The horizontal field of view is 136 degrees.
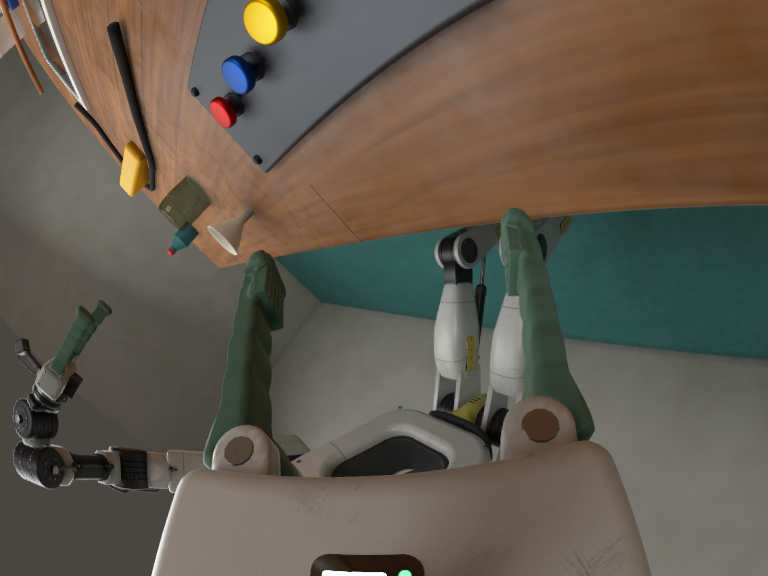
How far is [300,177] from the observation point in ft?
1.430

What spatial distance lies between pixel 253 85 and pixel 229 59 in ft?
0.128

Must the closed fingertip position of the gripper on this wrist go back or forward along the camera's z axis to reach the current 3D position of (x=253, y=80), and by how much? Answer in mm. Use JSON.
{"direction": "forward", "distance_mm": 80}

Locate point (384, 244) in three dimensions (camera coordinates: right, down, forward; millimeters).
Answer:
(3, -288, 2122)

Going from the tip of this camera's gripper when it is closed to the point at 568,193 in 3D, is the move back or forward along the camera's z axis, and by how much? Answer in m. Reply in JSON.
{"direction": "forward", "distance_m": 0.043}

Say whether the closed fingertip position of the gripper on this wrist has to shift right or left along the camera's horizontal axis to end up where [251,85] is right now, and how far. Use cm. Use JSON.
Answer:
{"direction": "left", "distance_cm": 13.4}

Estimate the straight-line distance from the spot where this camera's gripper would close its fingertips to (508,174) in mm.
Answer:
142

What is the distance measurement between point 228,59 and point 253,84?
3.9 cm

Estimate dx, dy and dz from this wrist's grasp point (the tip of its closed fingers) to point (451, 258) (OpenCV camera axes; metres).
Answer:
(0.173, -0.057, 0.647)

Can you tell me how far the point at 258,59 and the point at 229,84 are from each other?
0.140ft

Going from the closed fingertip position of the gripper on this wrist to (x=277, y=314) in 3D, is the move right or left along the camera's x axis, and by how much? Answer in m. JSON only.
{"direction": "left", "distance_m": 0.054}

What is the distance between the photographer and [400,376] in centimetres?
245.1

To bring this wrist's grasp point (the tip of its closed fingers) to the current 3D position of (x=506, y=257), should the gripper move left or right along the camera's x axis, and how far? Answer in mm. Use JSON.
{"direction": "right", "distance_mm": 55}

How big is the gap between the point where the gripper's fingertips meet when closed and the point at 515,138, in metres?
0.138

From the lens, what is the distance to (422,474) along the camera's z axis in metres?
0.054

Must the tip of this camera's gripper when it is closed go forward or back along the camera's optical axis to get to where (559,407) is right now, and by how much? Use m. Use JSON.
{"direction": "back", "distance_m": 0.109}

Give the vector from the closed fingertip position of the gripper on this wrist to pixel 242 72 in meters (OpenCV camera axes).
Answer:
(-0.138, -0.188, 0.066)

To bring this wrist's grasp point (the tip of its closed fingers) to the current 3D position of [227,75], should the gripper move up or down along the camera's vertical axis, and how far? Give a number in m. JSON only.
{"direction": "up", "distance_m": 0.199}

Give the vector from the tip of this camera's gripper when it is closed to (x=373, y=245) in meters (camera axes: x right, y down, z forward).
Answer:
(-0.074, -0.275, 2.044)

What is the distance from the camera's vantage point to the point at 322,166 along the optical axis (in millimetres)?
384
